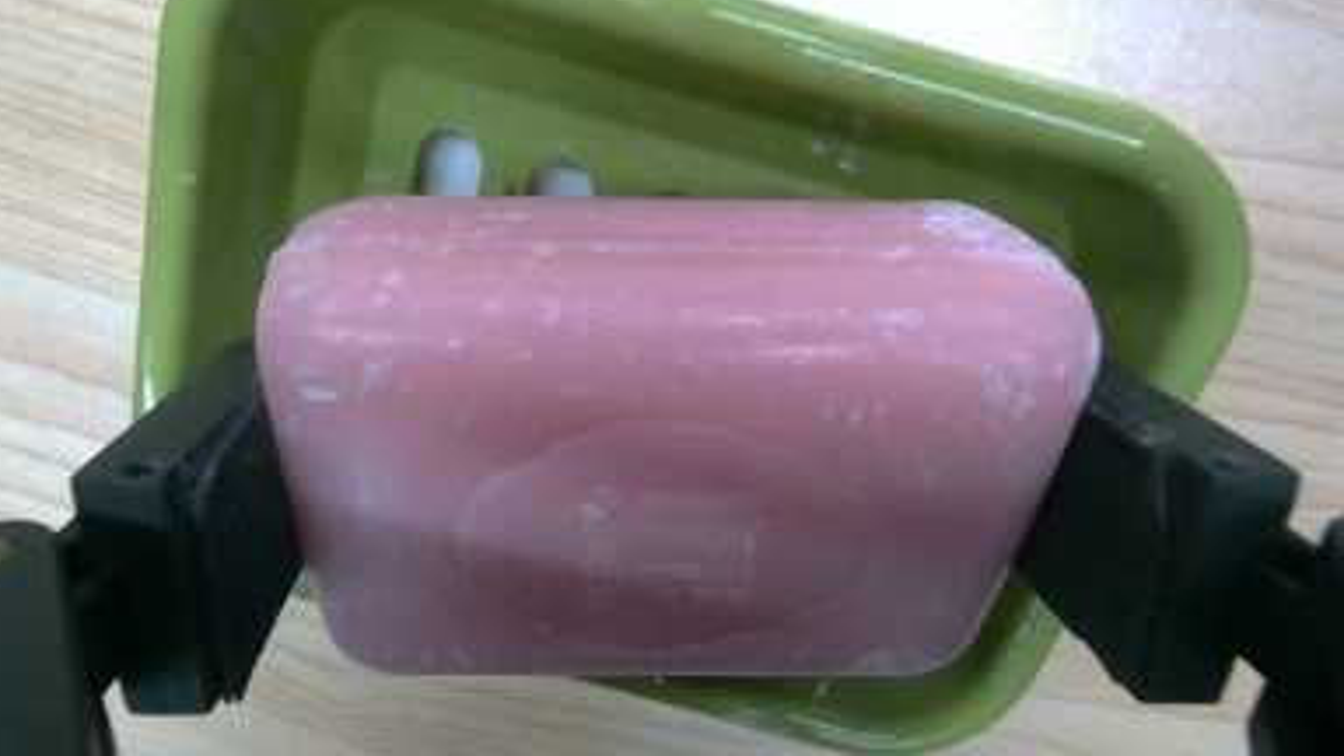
Q: what move in the camera's directions, left/right, up/down and forward/back, gets the green dish @ x=369, y=29 to where the pink soap bar @ x=670, y=421 is?
A. right by 3.7 cm; up by 4.8 cm; back by 3.7 cm B. right by 3.7 cm; down by 4.8 cm; back by 3.7 cm C. left by 3.7 cm; up by 4.8 cm; back by 3.7 cm D. left by 3.7 cm; down by 4.8 cm; back by 3.7 cm
A: B
Q: Does the pink soap bar span more than 10 cm in width?
A. No B. Yes
A: A
